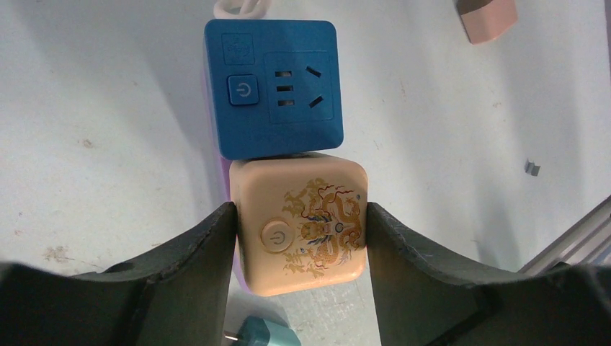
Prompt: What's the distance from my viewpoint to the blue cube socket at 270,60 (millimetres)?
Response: Around 135 mm.

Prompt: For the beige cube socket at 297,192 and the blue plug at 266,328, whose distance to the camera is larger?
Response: The blue plug, by depth.

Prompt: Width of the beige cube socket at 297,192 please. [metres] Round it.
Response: I'd say 0.05 m.

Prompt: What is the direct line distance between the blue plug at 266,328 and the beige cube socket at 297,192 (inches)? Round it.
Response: Somewhere around 6 in.

